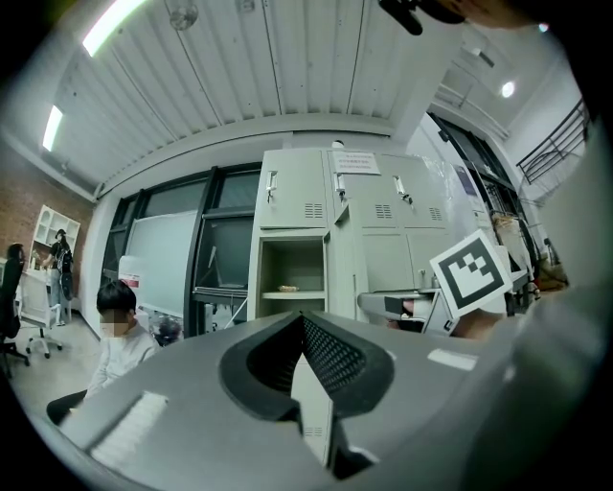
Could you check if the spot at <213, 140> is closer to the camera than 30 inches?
no
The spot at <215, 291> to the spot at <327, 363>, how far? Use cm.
roughly 142.4 centimeters
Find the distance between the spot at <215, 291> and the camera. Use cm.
roughly 117.0 centimeters
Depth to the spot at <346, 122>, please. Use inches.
roughly 48.1 inches
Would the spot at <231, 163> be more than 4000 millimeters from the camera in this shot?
no
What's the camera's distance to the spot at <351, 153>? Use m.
roughly 0.636 meters
